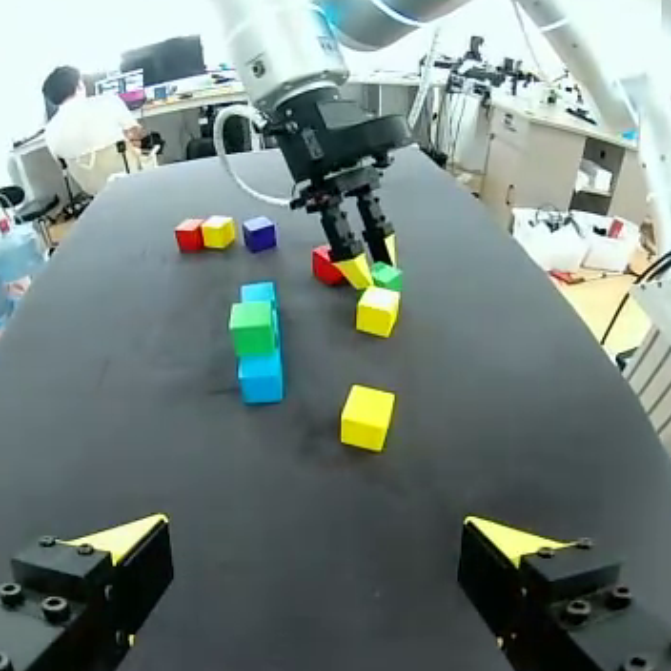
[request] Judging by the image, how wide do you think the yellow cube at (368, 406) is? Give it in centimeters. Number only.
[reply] 3.3
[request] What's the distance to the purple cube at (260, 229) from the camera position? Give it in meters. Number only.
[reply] 0.448
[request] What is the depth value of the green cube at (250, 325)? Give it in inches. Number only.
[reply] 11.2
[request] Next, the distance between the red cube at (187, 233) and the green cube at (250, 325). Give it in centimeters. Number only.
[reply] 25.3
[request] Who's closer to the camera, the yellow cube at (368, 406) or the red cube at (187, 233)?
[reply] yellow cube
